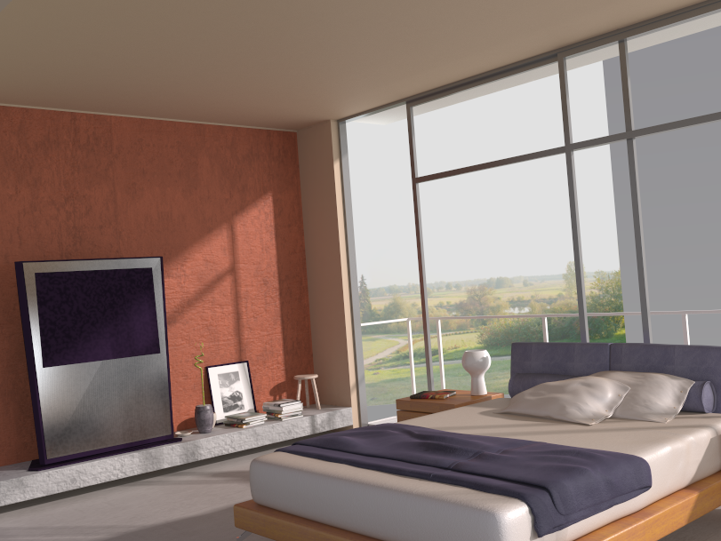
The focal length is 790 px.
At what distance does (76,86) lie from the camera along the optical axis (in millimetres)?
6095

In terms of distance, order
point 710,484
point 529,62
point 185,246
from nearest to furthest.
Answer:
point 710,484
point 529,62
point 185,246

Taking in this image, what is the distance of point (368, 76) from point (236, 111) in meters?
1.51

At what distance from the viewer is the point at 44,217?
661 centimetres

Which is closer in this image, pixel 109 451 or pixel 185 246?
pixel 109 451

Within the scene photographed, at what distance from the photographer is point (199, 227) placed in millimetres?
7539

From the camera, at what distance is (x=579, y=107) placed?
82.2ft

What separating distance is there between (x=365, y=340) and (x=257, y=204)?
56.1ft

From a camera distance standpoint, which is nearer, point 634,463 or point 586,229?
point 634,463

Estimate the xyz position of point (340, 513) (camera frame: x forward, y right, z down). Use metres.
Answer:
(3.77, -0.10, 1.16)

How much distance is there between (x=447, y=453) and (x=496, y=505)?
2.54ft

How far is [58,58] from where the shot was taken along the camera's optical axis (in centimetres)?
537

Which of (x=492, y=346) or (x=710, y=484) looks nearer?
(x=710, y=484)

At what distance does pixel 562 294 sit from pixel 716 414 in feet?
68.4

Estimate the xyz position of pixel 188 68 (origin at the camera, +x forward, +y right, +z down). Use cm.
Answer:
(582, -126, -148)

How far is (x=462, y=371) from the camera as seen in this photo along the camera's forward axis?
81.4ft

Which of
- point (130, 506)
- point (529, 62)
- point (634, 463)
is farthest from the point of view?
point (529, 62)

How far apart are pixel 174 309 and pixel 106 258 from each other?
31.1 inches

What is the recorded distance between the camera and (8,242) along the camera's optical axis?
6.42m

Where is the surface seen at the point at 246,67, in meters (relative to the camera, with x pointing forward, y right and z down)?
(5.90, -0.85, -1.51)

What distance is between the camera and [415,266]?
24.9 metres

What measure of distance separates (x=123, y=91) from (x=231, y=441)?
3.09 metres

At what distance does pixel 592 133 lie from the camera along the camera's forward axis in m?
25.0
